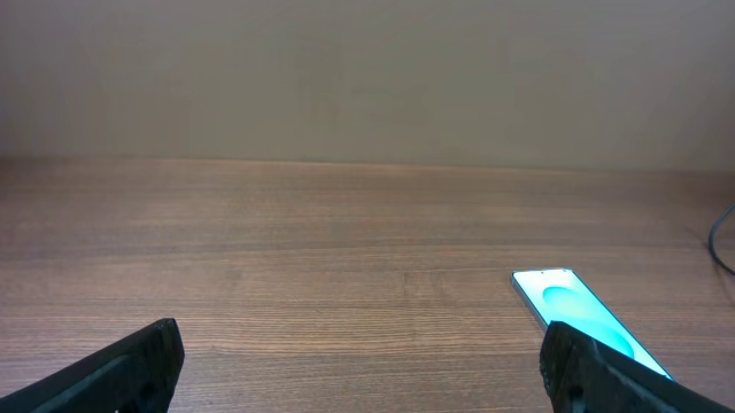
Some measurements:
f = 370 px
### How far must the jaws travel forward to reach the level of the phone @ [559, 299] in mm?
208 mm

### In this picture, the phone @ [559, 299] is left of the gripper or right?
right

